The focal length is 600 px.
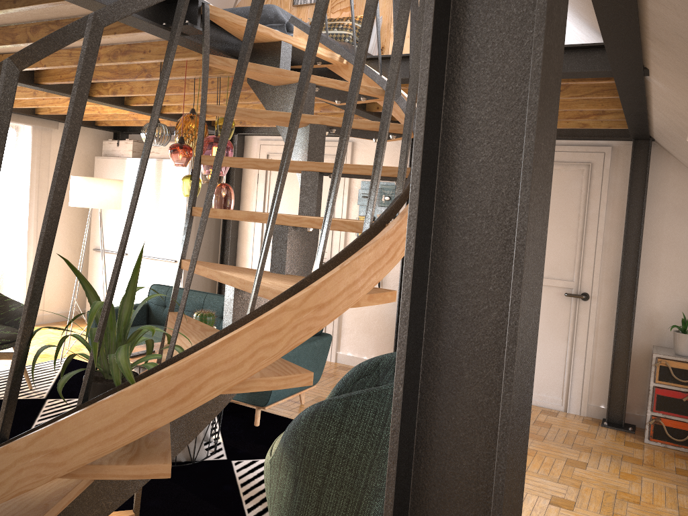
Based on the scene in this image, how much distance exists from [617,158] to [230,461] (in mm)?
3851

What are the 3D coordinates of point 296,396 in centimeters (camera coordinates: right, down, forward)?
(-40, 138, 501)

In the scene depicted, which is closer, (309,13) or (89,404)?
(89,404)

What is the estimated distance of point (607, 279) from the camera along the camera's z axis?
16.5 feet

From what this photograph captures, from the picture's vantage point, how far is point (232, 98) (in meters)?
1.67

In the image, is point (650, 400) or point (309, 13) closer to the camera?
point (650, 400)

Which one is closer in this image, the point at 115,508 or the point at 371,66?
the point at 115,508

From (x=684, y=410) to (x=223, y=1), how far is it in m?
5.93

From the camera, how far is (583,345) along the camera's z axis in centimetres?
509

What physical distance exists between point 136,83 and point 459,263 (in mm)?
4522

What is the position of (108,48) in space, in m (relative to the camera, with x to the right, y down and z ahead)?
(-1.43, -1.12, 3.61)

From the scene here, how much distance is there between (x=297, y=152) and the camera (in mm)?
2886

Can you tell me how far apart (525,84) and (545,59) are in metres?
0.05

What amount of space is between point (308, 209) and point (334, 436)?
93 cm

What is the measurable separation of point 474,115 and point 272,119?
2056mm

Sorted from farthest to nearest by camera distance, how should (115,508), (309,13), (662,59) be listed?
1. (309,13)
2. (662,59)
3. (115,508)

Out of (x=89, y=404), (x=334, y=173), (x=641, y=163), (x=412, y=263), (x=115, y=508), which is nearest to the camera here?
(x=412, y=263)

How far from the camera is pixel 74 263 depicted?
7.25 meters

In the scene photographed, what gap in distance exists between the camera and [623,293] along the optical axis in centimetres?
489

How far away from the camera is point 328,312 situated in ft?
5.85

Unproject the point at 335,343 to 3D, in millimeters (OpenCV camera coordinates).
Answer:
(-88, 1158, 6212)

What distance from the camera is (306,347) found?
443cm

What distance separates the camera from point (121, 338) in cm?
180
